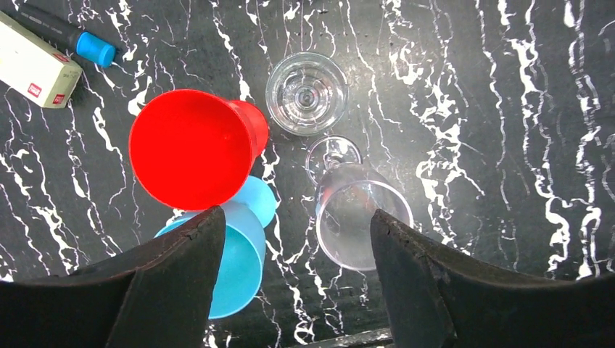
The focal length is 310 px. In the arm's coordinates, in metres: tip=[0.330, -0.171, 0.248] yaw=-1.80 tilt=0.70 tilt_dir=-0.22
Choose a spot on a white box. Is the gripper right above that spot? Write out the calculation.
White box: at (35, 67)
Spot straight below the gripper: (300, 157)
Error right in the image ≈ -0.279 m
Error up in the image ≈ 0.099 m
Image right, in the arm's axes = (cos(yaw), sin(yaw)) = (cos(-1.80), sin(-1.80)) = (-0.227, -0.974)
Image up, in the arm's axes = (-sin(yaw), cos(yaw)) = (0.974, -0.227)
Move = error right · image right + error up · image up = -0.279 · (-0.227, -0.974) + 0.099 · (0.974, -0.227) = (0.160, 0.249) m
Goal = tip + move = (0.330, -0.171) + (0.160, 0.249) = (0.490, 0.078) m
Distance to move = √(0.160² + 0.249²) = 0.296 m
Lined up (within 0.02 m)? 0.296 ≥ 0.02, so no
